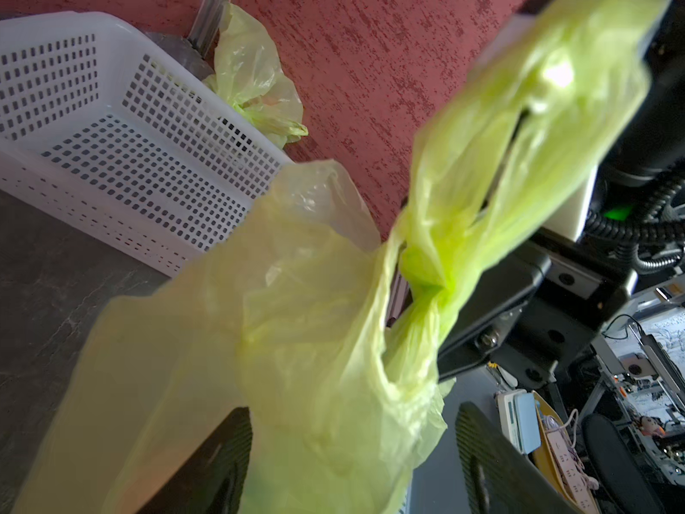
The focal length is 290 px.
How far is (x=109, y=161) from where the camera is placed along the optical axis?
38.3 cm

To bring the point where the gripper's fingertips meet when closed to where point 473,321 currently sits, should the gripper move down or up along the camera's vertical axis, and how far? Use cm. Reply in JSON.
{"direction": "up", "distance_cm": 2.6}

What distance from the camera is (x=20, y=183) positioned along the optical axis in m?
0.28

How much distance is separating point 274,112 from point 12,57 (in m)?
0.36

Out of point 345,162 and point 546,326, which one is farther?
point 345,162

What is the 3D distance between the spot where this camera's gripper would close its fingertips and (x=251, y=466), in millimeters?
49

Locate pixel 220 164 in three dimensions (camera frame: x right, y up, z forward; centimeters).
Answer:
(-19.9, 14.3, 48.2)

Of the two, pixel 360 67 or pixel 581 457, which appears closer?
pixel 360 67

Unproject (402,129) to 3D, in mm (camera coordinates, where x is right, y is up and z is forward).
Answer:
(142, 279, 669)

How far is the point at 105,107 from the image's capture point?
413mm

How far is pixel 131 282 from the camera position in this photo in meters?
0.34

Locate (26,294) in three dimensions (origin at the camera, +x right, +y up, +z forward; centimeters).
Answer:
(-28.7, -3.2, 27.5)

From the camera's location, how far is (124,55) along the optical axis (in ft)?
1.29

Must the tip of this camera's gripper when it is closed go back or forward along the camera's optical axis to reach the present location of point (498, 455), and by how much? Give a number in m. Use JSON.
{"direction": "back", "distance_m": 0.026}

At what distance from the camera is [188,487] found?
6.6 centimetres

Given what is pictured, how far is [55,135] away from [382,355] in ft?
1.53

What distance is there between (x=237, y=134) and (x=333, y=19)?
1.184 ft

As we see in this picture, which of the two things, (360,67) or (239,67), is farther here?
(360,67)

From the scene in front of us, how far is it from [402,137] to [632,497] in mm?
1386

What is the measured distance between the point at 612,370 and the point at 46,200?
1103 mm

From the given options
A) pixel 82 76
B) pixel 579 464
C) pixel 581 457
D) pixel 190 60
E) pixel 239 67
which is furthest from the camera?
pixel 581 457

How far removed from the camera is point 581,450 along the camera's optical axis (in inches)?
44.36

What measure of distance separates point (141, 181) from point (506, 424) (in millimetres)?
892

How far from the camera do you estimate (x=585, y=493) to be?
913 mm

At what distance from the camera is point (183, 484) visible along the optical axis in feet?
0.22

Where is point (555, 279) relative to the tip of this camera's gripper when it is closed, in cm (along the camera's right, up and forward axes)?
(9.0, 4.1, 2.7)

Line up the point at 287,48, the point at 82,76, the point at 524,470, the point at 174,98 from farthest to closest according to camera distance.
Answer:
the point at 287,48
the point at 174,98
the point at 82,76
the point at 524,470
